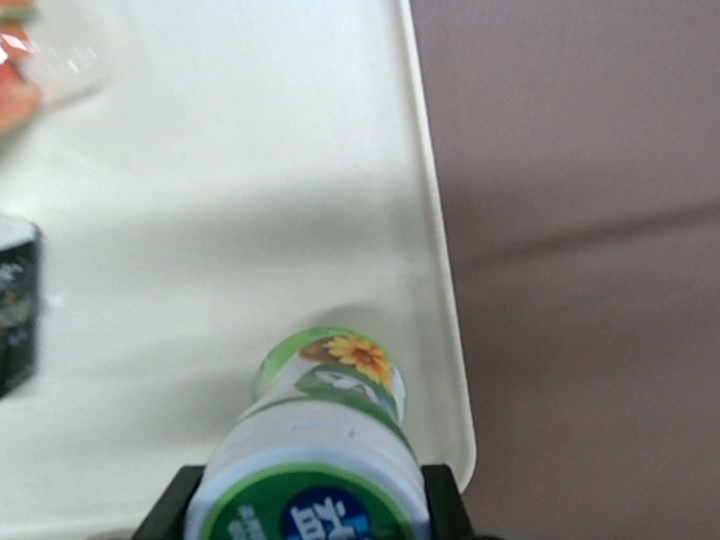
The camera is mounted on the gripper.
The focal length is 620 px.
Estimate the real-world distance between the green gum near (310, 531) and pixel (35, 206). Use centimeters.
Roughly 20 centimeters.

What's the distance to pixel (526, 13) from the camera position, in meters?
Somewhere near 0.22 meters.

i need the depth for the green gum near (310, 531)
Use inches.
Estimated at 5 inches.

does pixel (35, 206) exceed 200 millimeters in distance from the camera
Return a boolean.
True

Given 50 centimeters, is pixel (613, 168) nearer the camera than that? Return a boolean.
True

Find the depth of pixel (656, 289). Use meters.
Roughly 0.25 meters.

